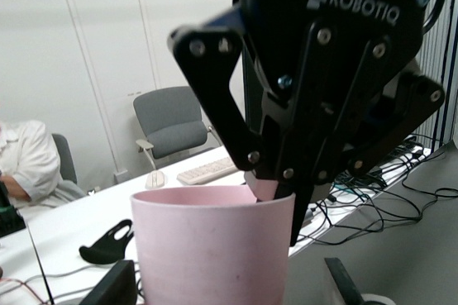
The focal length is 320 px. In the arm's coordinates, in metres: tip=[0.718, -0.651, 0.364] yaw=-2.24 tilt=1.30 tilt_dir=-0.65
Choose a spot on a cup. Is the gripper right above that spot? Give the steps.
Cup: at (211, 274)
Where the gripper would land: below the picture
Offset right in the picture ≈ -0.001 m
Offset up in the picture ≈ -0.039 m, ignoring height (the point only appears above the landing spot because of the viewpoint)
Picture right, in the arm's axes = (cos(yaw), sin(yaw)) = (cos(-2.24), sin(-2.24)) = (-0.620, -0.784)
Picture up, in the arm's axes = (-sin(yaw), cos(yaw)) = (0.784, -0.620)
Move = offset right * picture right + offset up * picture up = -0.001 * (-0.620, -0.784) + (-0.039) * (0.784, -0.620) = (-0.030, 0.025) m
New position = tip + move = (0.718, -0.651) + (-0.030, 0.025) = (0.688, -0.626) m
Distance to move = sqrt((-0.030)^2 + 0.025^2) = 0.039 m
Lined up (within 0.02 m)? 0.039 >= 0.02, so no
